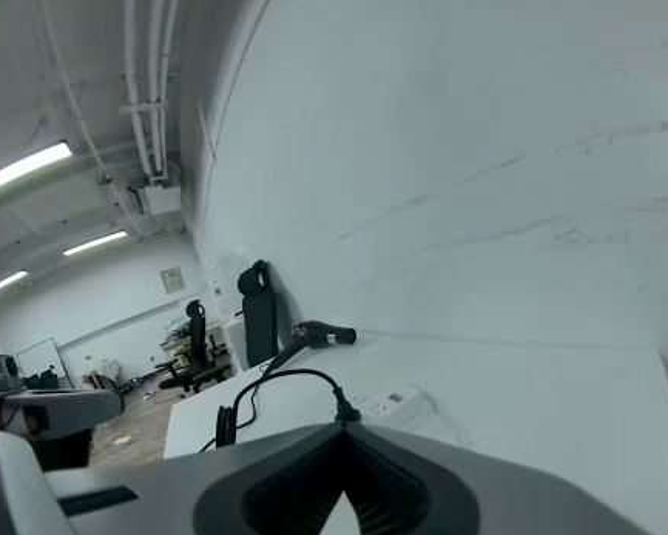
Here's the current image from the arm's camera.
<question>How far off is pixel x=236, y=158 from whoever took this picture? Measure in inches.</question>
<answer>51.9 in</answer>
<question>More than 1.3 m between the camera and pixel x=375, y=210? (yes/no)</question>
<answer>No</answer>
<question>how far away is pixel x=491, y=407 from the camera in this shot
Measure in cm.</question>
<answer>22.5 cm</answer>
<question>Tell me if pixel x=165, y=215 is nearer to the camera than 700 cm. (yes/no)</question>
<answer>Yes</answer>
